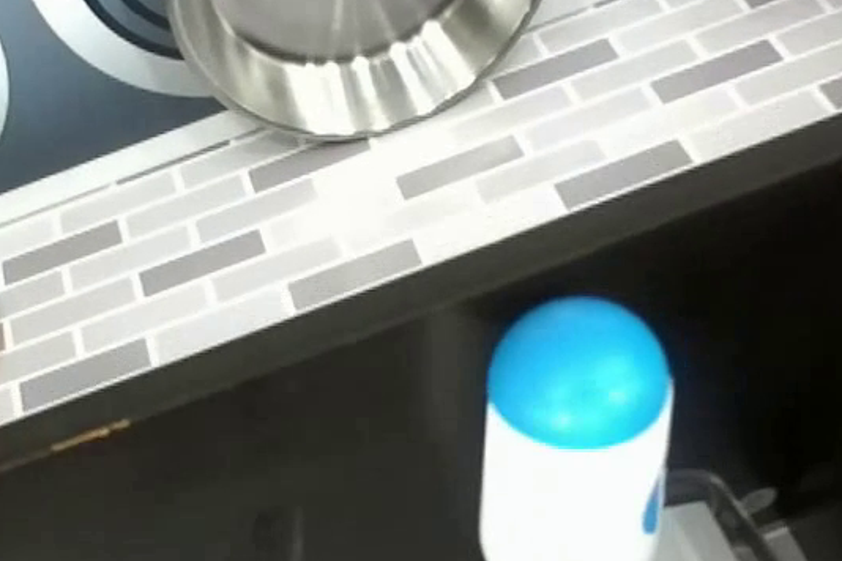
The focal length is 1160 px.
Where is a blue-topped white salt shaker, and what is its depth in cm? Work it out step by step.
Position in the image: (577, 415)
Edge pixels: (484, 447), (665, 459)
Size in the image = √((665 − 484)² + (459 − 447)²) = 181 px
Actual size ≈ 2.8 cm
Distance = focal length × actual size ÷ size in the image = 1160 × 2.8 ÷ 181 = 17.9 cm
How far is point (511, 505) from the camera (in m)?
0.19
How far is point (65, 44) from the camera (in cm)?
36.6
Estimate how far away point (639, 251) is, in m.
0.19
